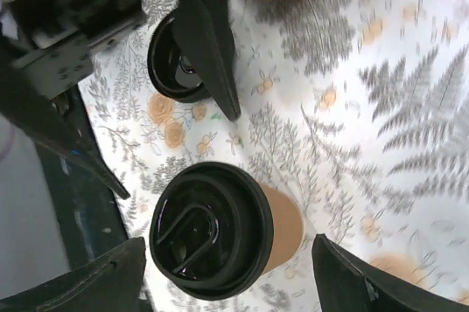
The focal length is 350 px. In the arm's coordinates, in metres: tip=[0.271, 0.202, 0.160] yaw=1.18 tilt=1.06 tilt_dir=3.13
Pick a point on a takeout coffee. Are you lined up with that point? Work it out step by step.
Takeout coffee: at (225, 228)
Spot straight below the gripper: (335, 236)
Offset right in the image ≈ -0.031 m
Offset up in the image ≈ 0.007 m
Image right, in the arm's axes = (cos(yaw), sin(yaw)) = (cos(1.18), sin(1.18)) = (0.381, 0.925)
Image up, in the arm's axes = (-sin(yaw), cos(yaw)) = (-0.925, 0.381)
Move = offset right · image right + offset up · image up = -0.031 · (0.381, 0.925) + 0.007 · (-0.925, 0.381) = (-0.018, -0.026) m
New position = tip + move = (0.271, 0.202) + (-0.018, -0.026) = (0.253, 0.176) m
Length of the move = √((-0.018)² + (-0.026)²) = 0.032 m
Lined up (within 0.02 m)? 0.032 ≥ 0.02, so no
